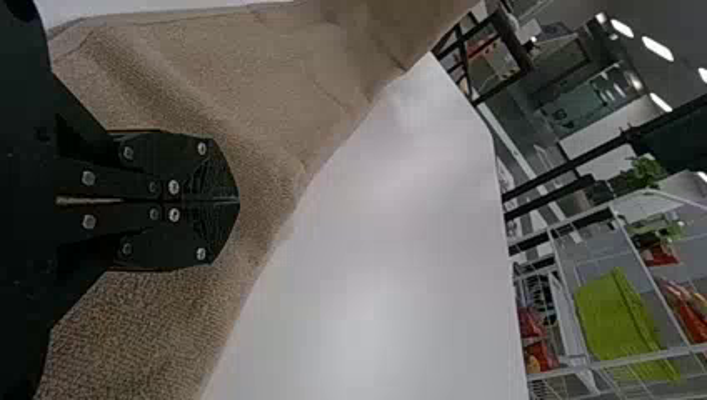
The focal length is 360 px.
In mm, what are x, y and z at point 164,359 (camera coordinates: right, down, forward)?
(-88, 73, 163)

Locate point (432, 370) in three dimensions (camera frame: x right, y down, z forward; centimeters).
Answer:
(6.3, 14.8, 31.0)

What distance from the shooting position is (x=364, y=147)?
40.6 centimetres

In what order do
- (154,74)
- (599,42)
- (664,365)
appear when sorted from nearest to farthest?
1. (154,74)
2. (664,365)
3. (599,42)

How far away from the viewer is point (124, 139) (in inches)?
5.35

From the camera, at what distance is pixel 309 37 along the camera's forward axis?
0.38 metres

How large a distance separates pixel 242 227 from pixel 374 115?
287 millimetres

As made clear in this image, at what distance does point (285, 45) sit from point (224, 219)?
0.723ft

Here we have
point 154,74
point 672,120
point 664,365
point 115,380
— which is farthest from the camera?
point 672,120

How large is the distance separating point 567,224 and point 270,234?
1822mm

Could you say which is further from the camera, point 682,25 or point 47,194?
point 682,25

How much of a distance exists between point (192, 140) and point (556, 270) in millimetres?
2092

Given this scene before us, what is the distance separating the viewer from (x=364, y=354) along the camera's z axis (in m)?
0.26

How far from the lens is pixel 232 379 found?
0.19m

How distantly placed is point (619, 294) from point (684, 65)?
22.238 feet

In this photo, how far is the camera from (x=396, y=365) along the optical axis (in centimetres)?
27.9

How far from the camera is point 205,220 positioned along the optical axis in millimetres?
179

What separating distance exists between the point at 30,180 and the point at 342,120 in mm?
290

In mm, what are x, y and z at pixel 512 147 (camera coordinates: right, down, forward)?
(2417, -801, 5675)

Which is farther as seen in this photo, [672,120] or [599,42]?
[599,42]

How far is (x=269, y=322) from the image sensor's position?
218 mm

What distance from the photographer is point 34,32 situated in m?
0.10

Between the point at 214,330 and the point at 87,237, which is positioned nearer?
the point at 87,237
